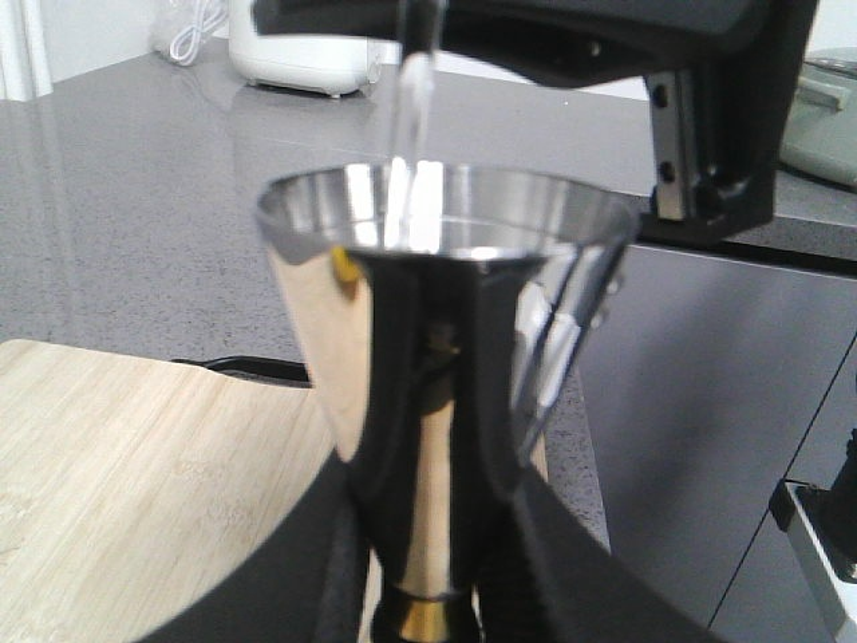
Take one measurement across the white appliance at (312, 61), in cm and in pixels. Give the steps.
Real span ≈ 20.9 cm
Edges: (229, 34), (374, 82)
Span in the image = √((374 − 229)² + (82 − 34)²) = 153 px
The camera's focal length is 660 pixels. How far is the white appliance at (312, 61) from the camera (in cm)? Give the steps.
Depth = focal length × real span / span in the image = 660 × 20.9 / 153 = 90.2 cm
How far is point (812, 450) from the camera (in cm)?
87.3
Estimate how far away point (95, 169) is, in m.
0.61
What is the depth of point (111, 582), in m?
0.23
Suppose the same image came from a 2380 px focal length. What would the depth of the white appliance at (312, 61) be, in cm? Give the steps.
Depth = focal length × real span / span in the image = 2380 × 20.9 / 153 = 325.1 cm
